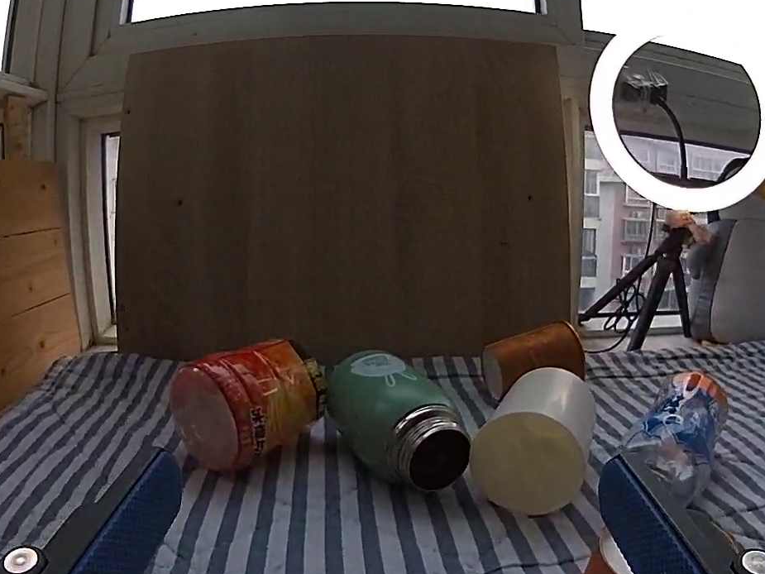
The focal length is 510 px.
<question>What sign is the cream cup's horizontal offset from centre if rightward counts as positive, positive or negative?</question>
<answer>positive</answer>
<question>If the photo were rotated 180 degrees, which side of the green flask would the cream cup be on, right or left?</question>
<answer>left</answer>
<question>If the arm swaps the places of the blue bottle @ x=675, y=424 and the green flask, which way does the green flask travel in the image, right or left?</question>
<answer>right</answer>
